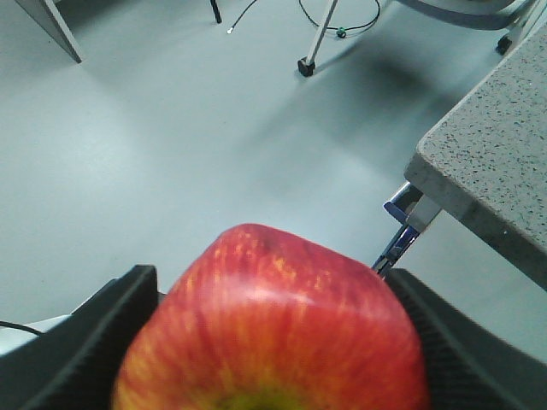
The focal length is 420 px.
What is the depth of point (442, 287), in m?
0.419
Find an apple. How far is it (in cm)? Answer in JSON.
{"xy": [276, 322], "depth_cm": 8.2}
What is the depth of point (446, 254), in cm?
39.7
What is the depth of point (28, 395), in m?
0.061
